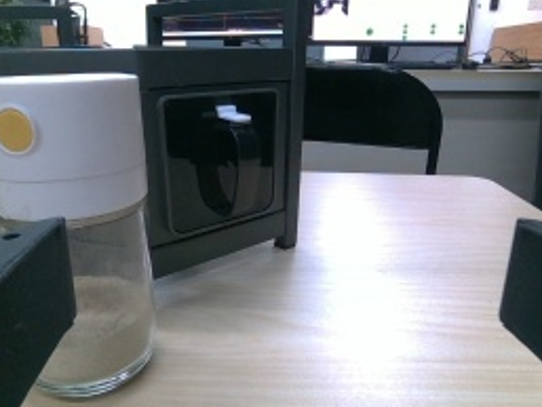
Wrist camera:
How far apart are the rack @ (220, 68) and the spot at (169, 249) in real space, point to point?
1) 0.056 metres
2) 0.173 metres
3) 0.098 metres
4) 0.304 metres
3
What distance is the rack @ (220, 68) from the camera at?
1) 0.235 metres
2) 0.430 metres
1
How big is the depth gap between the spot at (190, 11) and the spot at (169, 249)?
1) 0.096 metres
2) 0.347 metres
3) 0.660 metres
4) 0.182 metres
1
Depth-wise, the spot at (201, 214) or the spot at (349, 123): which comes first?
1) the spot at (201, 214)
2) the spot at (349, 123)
1
